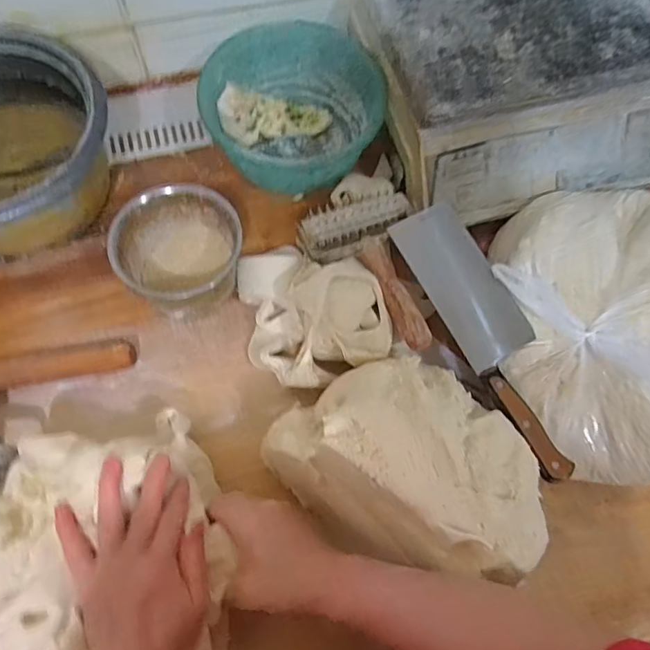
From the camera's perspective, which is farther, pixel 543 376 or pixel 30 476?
pixel 543 376

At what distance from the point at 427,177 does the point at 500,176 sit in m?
0.089

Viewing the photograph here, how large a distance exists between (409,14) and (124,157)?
1.238ft

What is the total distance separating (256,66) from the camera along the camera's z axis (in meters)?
0.669

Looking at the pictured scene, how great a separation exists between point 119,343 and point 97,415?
0.081 metres

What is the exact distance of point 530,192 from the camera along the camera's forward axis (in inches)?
23.72

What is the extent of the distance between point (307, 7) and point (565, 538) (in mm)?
694

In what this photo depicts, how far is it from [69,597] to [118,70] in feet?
2.012

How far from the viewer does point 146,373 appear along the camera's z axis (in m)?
0.539

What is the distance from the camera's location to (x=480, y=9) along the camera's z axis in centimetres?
60.3

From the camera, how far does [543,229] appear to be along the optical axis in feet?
1.783

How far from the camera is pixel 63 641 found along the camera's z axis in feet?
1.160

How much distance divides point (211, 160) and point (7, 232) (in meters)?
0.253

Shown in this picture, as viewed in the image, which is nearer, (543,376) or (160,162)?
(543,376)

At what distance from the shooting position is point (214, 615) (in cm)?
39.7

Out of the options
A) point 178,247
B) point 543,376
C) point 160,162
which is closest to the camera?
point 543,376

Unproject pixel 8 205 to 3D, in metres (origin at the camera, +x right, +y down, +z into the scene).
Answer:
(-0.300, -0.111, 0.476)

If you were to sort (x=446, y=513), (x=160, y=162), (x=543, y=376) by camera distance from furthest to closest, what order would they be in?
1. (x=160, y=162)
2. (x=543, y=376)
3. (x=446, y=513)

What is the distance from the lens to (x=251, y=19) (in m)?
0.663

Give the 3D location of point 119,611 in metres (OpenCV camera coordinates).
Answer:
(-0.153, 0.214, 0.349)

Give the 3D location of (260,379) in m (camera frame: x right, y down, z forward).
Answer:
(-0.071, 0.062, 0.543)

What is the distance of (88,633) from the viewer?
355 mm

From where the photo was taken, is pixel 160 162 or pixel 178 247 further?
pixel 160 162
